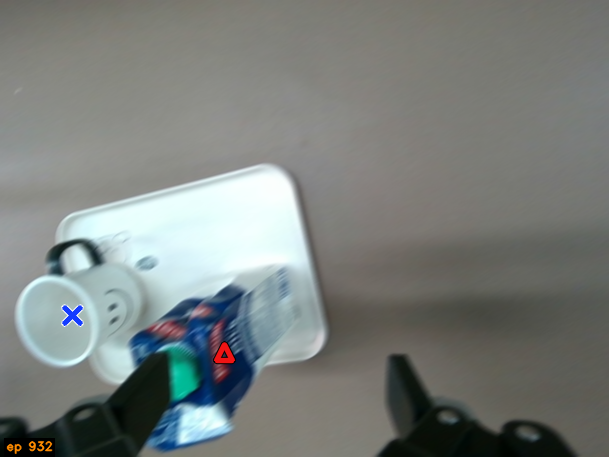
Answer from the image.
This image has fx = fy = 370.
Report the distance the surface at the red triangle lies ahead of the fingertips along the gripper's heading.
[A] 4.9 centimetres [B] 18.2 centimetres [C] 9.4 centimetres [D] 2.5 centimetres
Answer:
[C]
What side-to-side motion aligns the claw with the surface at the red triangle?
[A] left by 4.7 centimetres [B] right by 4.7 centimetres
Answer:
[A]
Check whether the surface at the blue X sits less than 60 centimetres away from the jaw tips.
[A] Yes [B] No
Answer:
[A]
